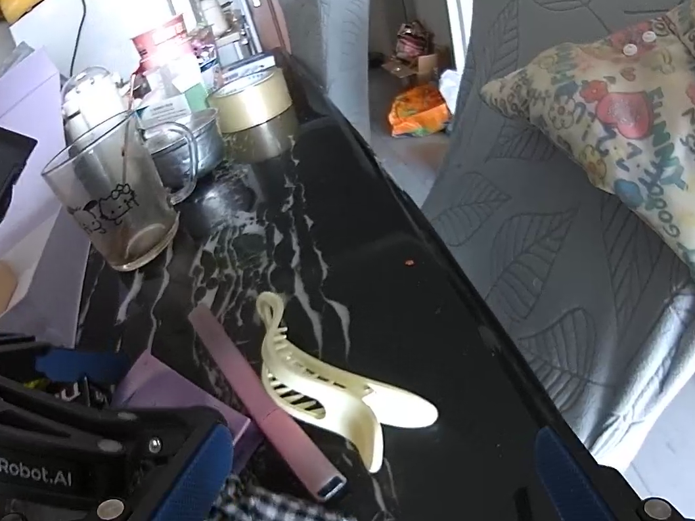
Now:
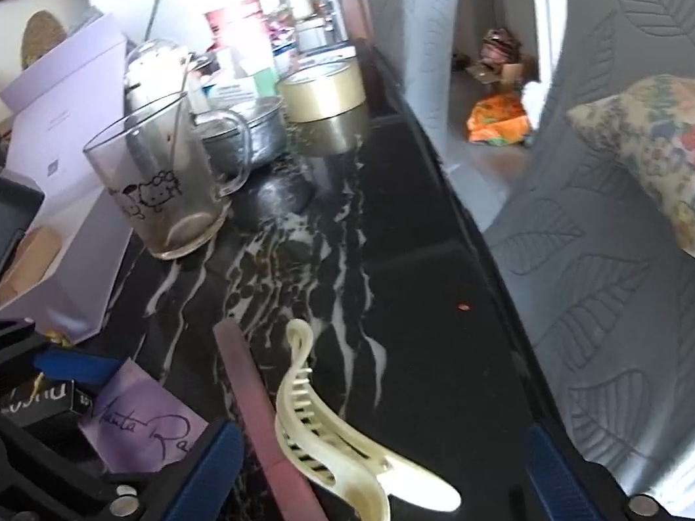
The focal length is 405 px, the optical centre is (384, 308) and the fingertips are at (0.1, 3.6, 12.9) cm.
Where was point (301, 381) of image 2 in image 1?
[280, 338]
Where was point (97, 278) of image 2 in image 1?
[65, 296]
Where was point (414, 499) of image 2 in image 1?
[397, 422]
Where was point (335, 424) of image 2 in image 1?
[317, 365]
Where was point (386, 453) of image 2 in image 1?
[366, 381]
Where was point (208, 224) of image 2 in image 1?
[163, 233]
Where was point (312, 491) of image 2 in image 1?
[305, 432]
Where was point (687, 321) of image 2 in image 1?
[615, 255]
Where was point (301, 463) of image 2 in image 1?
[293, 407]
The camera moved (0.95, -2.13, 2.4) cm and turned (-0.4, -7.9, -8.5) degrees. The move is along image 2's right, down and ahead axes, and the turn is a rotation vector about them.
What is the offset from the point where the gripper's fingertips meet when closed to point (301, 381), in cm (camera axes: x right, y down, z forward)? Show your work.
Same point in image 1: (280, 338)
Lens distortion: small
Without the rotation = (280, 338) rotated by (0.4, 7.9, 8.5) degrees = (335, 323)
Shift in y = 323 - 381 = -58 px
Pixels from centre = 323 - 308 = 15 px
Depth = (focal length * move down - pixels from centre * move ahead) / shift = (405 * (-2.13) - 15 * 2.4) / (-58) = (-862.65 - 36) / (-58) = -898.65 / (-58) = 15.5 cm
Right of the camera = (x - centre x) * depth / focal length = (301 - 384) * 15.5 / 405 = -3.2 cm
Down from the camera = (y - centre y) * depth / focal length = (381 - 308) * 15.5 / 405 = 2.8 cm
Offset = (right, down, depth) - fingertips = (-3.2, 2.8, 15.5) - (0.1, 3.6, 12.9) = (-3.3, -0.8, 2.6) cm
Is that point where the fingertips would close? no
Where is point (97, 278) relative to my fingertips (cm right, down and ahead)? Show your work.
Same point in image 1: (65, 296)
Lens distortion: too large to triangulate
Depth by eye ≈ 25.8 cm
Right of the camera ≈ -22.3 cm
Down from the camera ≈ -2.3 cm
Offset = (right, down, depth) - fingertips = (-22.3, -2.3, 25.8) - (0.1, 3.6, 12.9) = (-22.4, -5.9, 12.9) cm
Is that point where the fingertips would close? no
